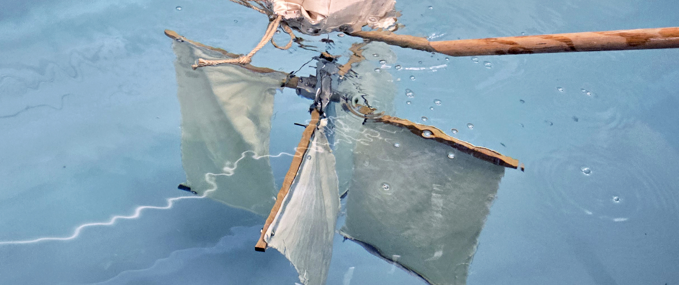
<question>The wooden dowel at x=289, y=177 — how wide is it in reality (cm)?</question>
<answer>1.5</answer>
